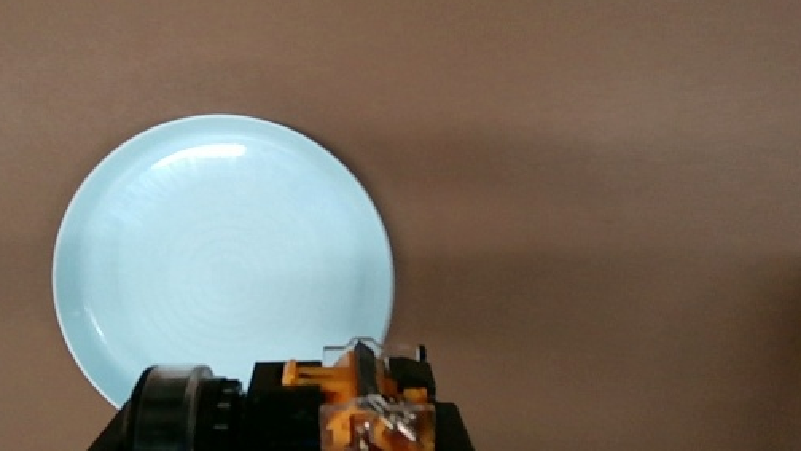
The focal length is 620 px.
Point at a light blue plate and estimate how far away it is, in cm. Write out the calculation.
Pixel: (222, 246)
Edge pixels: (54, 301), (370, 201)
Size in pixels = √((370 − 54)² + (301 − 201)²) = 331 px
True size ≈ 18.1 cm
Distance from the camera = focal length × true size ÷ size in pixels = 620 × 18.1 ÷ 331 = 33.9 cm
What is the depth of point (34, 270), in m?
0.35
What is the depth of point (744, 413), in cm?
37.5
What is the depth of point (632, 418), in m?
0.37
